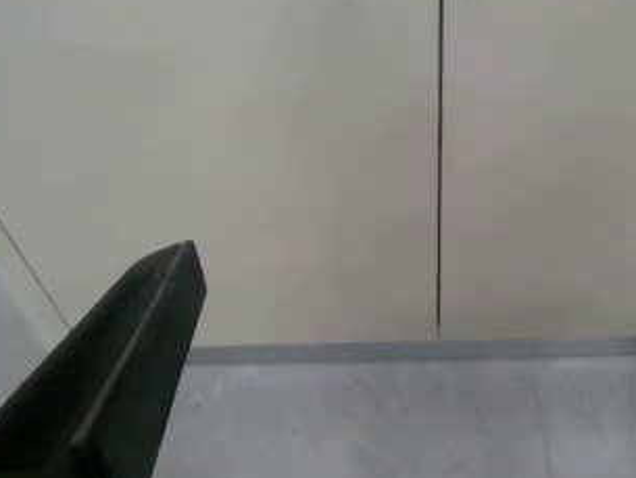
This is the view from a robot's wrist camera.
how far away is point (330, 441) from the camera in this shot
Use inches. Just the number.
29.4
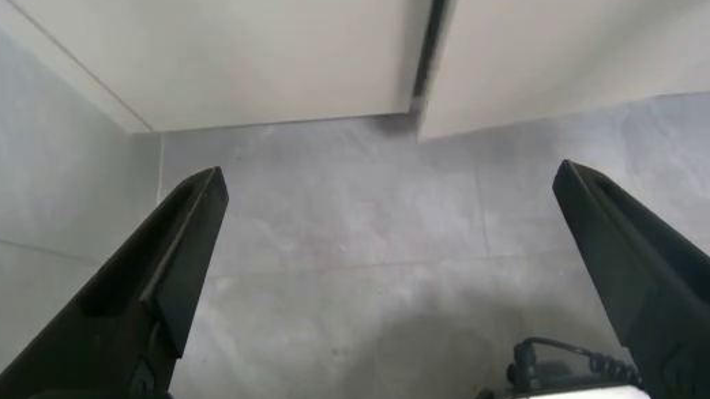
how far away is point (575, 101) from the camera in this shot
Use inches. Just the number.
26.8
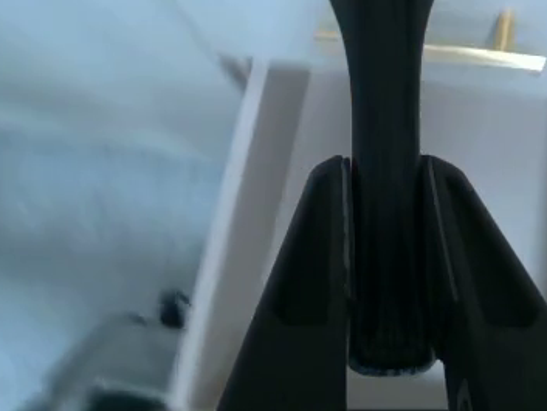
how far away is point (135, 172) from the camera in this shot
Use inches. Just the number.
42.7
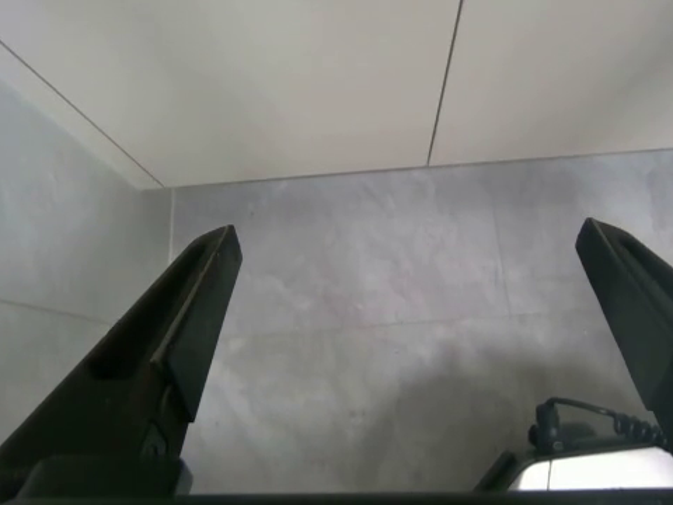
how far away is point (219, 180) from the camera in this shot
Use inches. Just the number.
25.5
